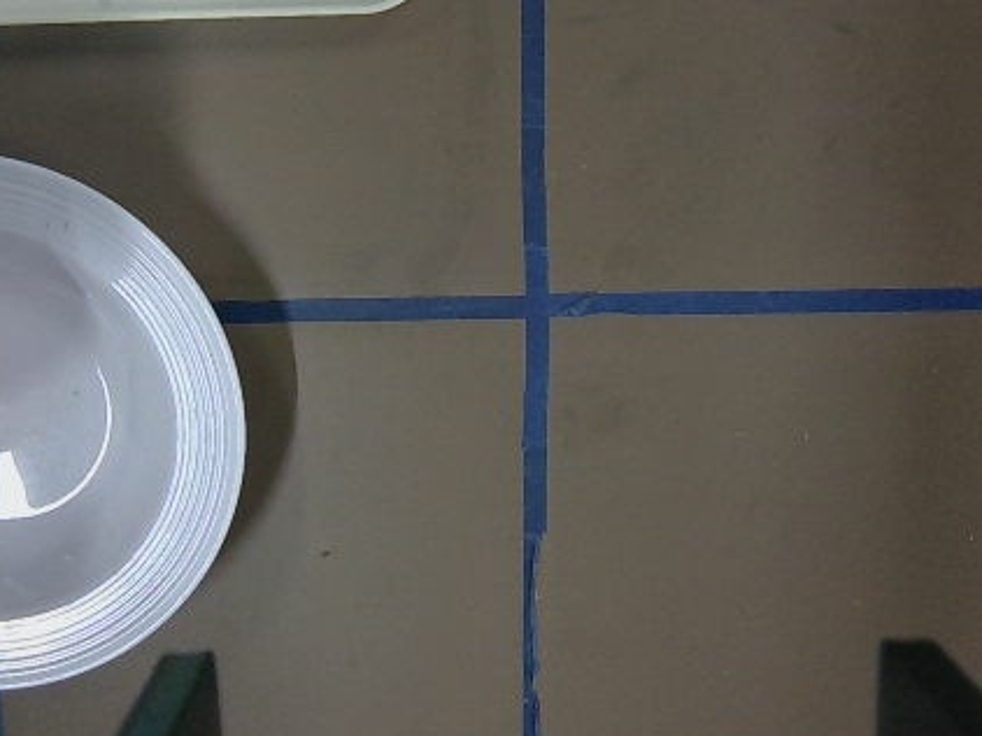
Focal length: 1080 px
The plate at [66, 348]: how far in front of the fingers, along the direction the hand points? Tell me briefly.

Looks like 29.9 cm.

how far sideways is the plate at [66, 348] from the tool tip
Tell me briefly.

18.0 cm to the left, more or less.

